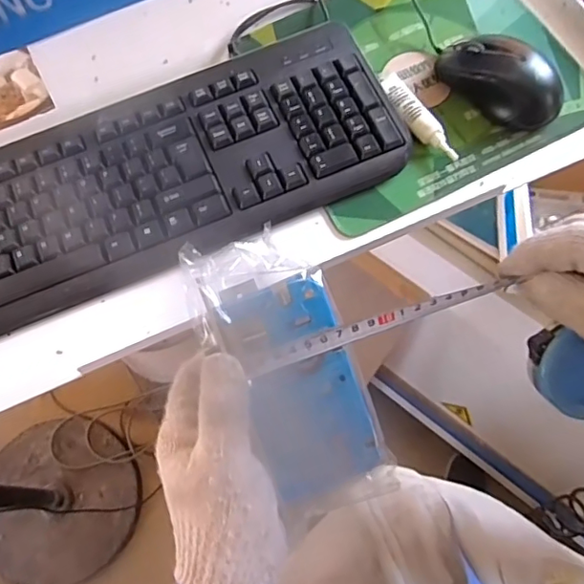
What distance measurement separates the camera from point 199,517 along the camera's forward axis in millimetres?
295

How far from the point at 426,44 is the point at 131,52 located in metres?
0.260

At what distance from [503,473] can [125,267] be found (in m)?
1.157

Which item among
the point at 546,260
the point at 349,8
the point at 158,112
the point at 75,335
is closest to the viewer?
the point at 546,260

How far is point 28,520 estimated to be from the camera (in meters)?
1.362

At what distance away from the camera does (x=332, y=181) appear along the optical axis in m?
0.428

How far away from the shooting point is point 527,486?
1264mm

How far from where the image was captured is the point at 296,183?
425mm

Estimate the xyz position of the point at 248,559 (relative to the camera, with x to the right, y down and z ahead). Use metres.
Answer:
(-0.025, 0.151, 0.300)

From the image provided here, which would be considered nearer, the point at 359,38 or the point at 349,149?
the point at 349,149

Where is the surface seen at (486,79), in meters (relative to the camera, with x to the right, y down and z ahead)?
(0.159, -0.174, 0.460)

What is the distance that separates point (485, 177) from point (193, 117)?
0.242 metres

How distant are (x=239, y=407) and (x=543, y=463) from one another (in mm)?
1090

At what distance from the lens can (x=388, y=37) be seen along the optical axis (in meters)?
0.501

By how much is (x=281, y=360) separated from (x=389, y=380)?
1087 mm

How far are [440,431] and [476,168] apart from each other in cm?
102.1

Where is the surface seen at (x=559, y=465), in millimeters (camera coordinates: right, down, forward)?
(559, 364, 1154)

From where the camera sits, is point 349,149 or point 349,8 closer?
point 349,149

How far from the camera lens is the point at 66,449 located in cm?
145.1

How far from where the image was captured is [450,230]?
2.617 ft

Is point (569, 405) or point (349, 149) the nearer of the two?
point (569, 405)

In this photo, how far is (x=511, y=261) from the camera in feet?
1.084

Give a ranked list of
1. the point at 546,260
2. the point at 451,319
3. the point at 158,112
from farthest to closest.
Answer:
the point at 451,319 → the point at 158,112 → the point at 546,260
